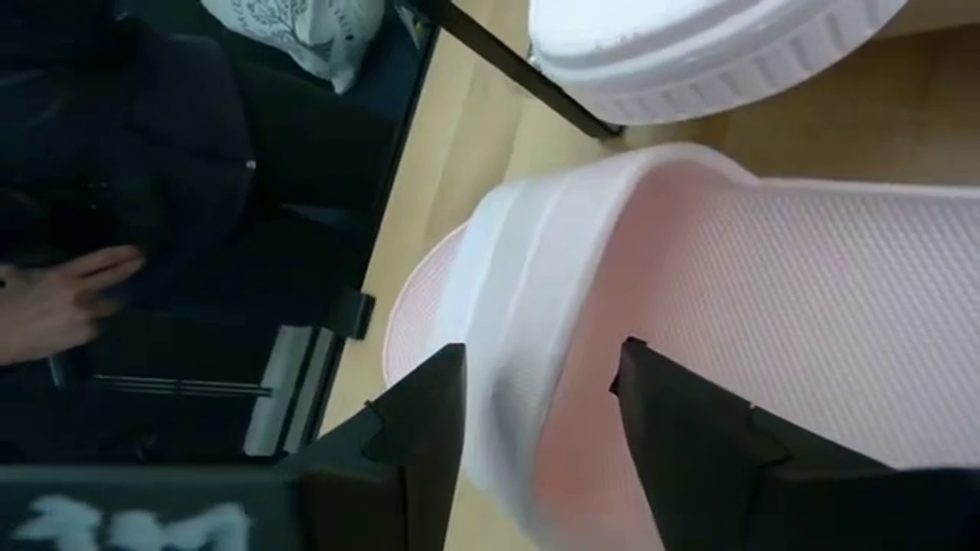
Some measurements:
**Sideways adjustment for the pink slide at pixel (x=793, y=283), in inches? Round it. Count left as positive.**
-2

